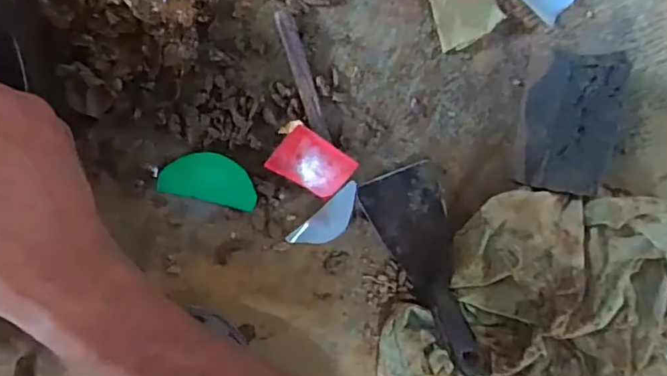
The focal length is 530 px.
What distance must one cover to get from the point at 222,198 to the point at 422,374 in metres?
0.24

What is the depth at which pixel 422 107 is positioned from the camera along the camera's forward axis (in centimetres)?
48.6

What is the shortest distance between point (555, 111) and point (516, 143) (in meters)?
0.05

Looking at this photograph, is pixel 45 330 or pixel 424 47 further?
pixel 424 47

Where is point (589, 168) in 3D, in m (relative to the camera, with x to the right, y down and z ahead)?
(0.209, -0.017, 0.464)

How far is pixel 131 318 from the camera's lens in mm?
237

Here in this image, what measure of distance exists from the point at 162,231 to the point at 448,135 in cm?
27.0

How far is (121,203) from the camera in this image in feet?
1.41

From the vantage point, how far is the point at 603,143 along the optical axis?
462mm

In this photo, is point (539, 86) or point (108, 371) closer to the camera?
point (108, 371)

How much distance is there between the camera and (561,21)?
1.652 ft

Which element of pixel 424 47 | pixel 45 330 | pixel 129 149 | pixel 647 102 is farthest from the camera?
pixel 647 102

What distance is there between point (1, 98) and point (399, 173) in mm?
335

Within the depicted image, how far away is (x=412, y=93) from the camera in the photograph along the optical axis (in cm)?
48.2

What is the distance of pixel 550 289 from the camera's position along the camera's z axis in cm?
47.1

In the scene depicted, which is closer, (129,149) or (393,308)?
(129,149)

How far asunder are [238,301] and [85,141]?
7.58 inches

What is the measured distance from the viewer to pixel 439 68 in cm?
48.4

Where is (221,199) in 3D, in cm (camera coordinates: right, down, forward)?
(-9.6, 0.9, 44.6)

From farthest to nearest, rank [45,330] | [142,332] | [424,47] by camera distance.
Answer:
[424,47], [142,332], [45,330]

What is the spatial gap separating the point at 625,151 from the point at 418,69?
226 millimetres

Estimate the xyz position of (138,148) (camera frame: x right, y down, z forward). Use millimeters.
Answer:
(-165, -33, 430)

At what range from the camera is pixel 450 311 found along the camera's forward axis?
1.599ft
